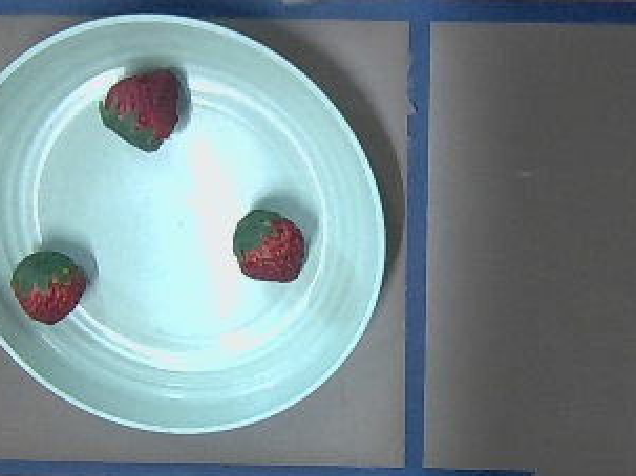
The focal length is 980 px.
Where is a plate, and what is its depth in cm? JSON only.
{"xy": [177, 344], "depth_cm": 47.8}
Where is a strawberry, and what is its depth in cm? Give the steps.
Location: (269, 242)
Edge pixels: (234, 246), (305, 246)
Span in the image = 305 - 234 = 71 px
Physical span ~ 3.1 cm
Depth = focal length * physical span / span in the image = 980 * 3.1 / 71 = 42.8 cm
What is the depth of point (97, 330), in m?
0.475
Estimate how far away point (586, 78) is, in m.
0.438
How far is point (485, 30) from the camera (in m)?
0.432
